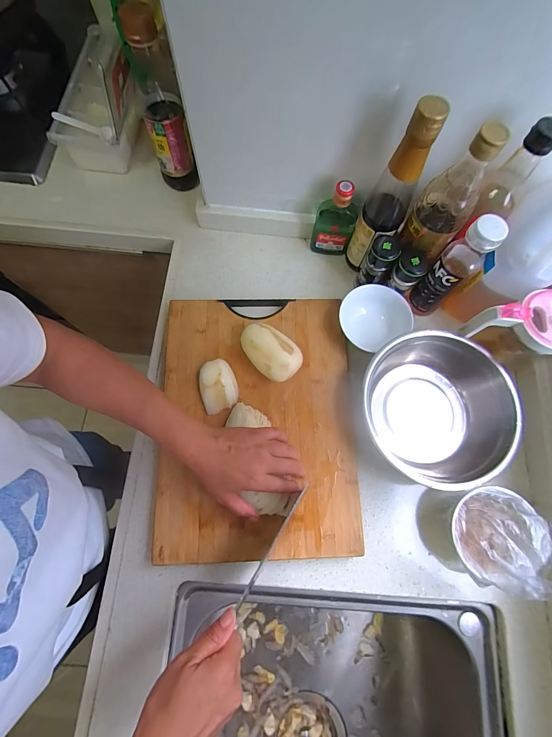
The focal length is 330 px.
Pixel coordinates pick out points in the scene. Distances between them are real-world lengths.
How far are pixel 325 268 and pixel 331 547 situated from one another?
441 mm

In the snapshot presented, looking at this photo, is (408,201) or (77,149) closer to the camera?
(408,201)

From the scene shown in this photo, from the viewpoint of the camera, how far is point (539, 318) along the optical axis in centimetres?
42.5

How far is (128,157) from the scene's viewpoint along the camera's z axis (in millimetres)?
626

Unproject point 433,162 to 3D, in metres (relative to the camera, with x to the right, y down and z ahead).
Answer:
(0.244, -0.319, 0.509)

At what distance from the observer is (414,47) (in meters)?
0.357

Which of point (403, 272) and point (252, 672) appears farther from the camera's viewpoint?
point (252, 672)

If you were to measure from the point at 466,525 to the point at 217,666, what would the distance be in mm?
326

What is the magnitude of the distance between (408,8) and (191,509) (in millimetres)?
597

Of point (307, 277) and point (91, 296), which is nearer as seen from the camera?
point (307, 277)

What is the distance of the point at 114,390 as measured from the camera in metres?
0.361

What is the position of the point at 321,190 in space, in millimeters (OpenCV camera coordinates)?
(71, -281, 517)

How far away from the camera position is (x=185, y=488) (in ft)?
1.444

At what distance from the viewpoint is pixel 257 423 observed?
44.7cm

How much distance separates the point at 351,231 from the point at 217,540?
508mm

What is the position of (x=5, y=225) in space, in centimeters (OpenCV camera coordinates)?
(-48.8, -25.8, 59.2)

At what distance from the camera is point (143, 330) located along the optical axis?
44.83 inches

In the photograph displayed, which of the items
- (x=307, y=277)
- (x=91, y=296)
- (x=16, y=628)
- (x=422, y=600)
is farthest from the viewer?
(x=91, y=296)

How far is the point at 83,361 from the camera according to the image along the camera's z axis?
1.142 feet

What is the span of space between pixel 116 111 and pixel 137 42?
13.8 centimetres

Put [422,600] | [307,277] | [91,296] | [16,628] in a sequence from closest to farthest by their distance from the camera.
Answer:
[16,628]
[422,600]
[307,277]
[91,296]

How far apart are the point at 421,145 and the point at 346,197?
122 millimetres

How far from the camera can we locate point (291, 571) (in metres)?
0.440
